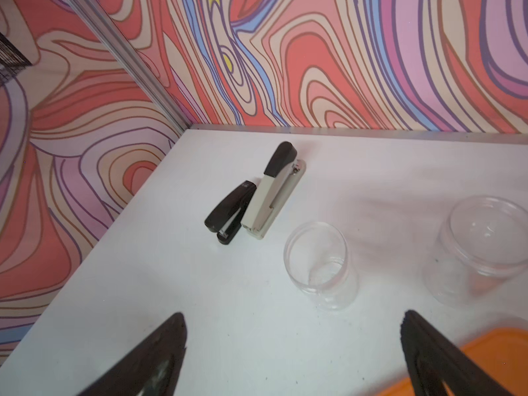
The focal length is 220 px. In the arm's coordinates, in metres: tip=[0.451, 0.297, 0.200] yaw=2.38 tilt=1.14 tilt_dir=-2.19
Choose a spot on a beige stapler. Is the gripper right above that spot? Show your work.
Beige stapler: at (285, 169)
Spot straight below the gripper: (347, 358)
Offset right in the picture ~ -0.065 m
Offset up in the picture ~ 0.236 m
Picture right, in the arm's axes = (cos(yaw), sin(yaw)) = (cos(2.38), sin(2.38)) = (-0.724, 0.690)
Picture up, in the arm's axes = (-sin(yaw), cos(yaw)) = (-0.690, -0.724)
Move = offset right * picture right + offset up * picture up = -0.065 * (-0.724, 0.690) + 0.236 * (-0.690, -0.724) = (-0.116, -0.216) m
Target = tip + move = (0.451, 0.297) + (-0.116, -0.216) = (0.335, 0.081) m
Distance to move = sqrt((-0.116)**2 + (-0.216)**2) = 0.245 m
Lined up (within 0.02 m)? 0.245 >= 0.02, so no
